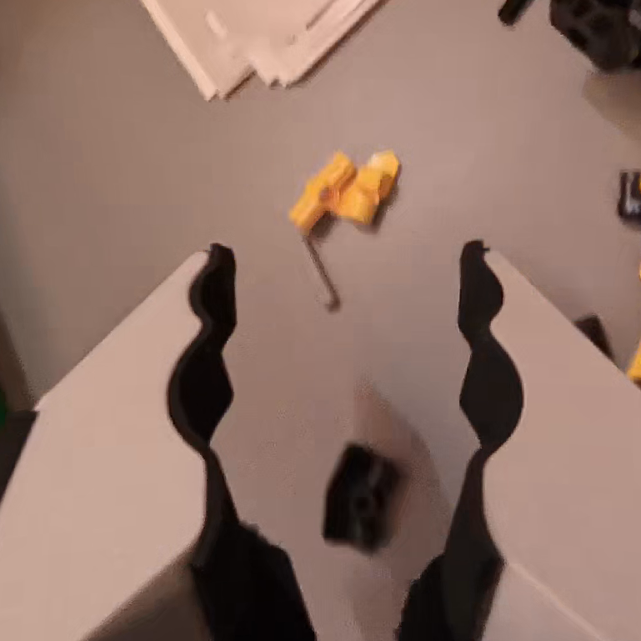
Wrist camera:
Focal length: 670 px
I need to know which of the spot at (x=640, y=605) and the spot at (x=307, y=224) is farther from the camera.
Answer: spot at (x=307, y=224)
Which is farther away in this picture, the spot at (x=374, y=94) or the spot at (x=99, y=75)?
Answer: spot at (x=99, y=75)
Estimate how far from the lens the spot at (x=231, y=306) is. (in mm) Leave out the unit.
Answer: 134
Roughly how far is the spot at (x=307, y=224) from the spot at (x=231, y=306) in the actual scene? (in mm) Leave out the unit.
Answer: 69
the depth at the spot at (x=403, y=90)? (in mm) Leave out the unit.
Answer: 197
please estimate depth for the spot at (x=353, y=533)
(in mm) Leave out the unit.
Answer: 181
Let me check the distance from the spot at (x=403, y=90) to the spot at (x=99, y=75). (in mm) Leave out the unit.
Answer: 114
